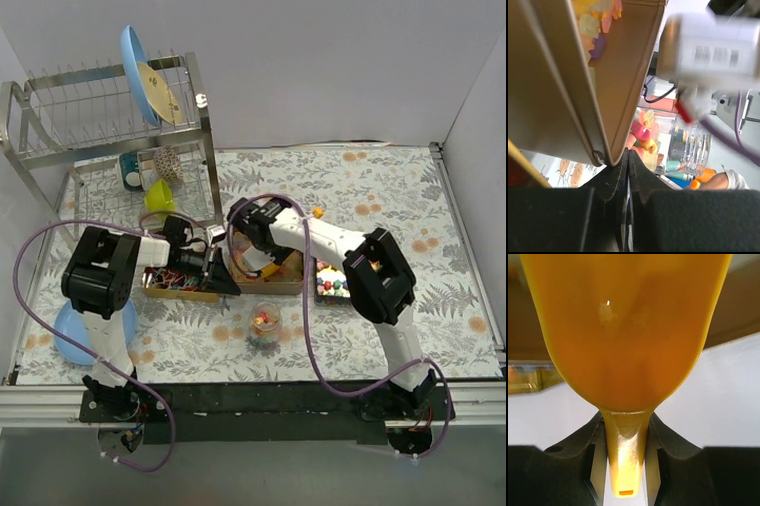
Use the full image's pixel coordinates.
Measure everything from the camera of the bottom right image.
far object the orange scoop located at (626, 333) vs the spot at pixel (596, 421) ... The spot at pixel (596, 421).
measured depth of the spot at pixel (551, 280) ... 2.7 inches.
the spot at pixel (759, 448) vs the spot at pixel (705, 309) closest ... The spot at pixel (759, 448).
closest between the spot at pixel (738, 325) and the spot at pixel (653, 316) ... The spot at pixel (653, 316).
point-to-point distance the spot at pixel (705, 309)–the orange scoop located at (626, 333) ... 1.2 inches.
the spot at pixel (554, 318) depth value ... 2.9 inches.
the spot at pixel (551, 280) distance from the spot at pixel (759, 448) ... 2.9 inches.
